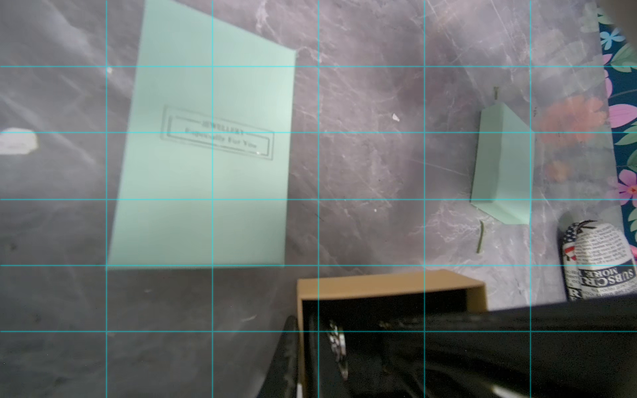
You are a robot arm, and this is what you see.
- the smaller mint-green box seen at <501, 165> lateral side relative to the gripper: right
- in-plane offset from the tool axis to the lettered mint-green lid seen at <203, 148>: 3.3cm to the left, 7.0cm up
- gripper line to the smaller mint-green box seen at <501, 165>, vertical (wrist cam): 3.4cm up
